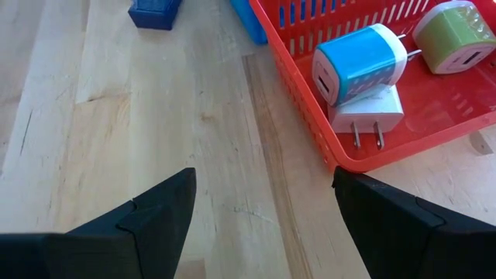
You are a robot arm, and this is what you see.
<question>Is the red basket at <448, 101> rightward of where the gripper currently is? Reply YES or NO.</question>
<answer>YES.</answer>
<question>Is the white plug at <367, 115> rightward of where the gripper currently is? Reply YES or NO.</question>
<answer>YES.</answer>
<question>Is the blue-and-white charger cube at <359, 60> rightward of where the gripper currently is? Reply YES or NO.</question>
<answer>YES.</answer>
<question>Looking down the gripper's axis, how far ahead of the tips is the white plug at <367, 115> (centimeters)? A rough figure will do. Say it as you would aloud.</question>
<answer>Four centimetres.</answer>
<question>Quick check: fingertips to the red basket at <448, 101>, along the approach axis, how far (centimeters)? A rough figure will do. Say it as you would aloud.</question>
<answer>Six centimetres.</answer>
